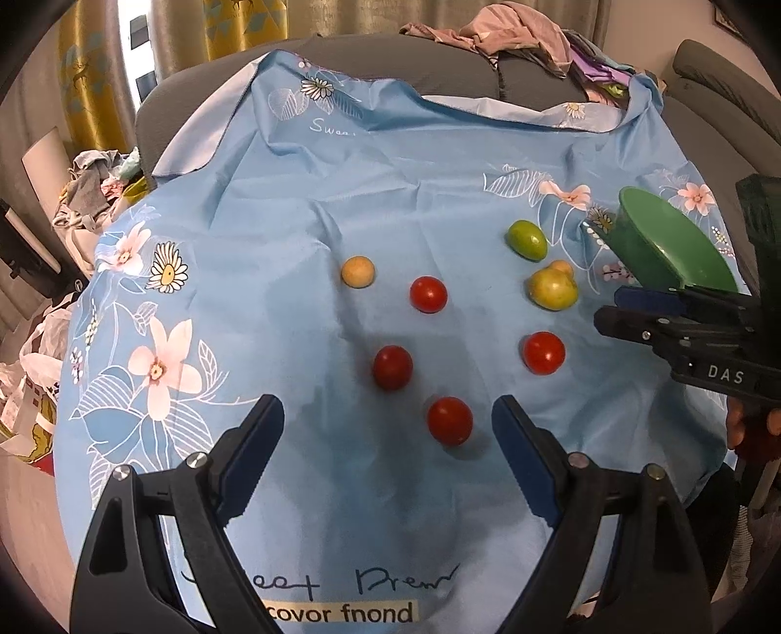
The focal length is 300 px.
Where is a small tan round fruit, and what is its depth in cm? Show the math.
Position in the image: (359, 269)
Endpoints: (341, 272), (375, 272)
Size in the image = 375 - 341 = 34 px
Physical size ≈ 2.7 cm
Distance = focal length * physical size / size in the image = 300 * 2.7 / 34 = 23.8 cm
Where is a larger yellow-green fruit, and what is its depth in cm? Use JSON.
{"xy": [551, 289], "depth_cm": 22.0}
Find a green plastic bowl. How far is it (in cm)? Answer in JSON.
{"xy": [638, 229], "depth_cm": 20.4}
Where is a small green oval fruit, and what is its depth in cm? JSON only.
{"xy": [527, 241], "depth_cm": 26.3}
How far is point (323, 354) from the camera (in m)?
0.189
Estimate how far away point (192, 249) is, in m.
0.243
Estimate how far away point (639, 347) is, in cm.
19.8
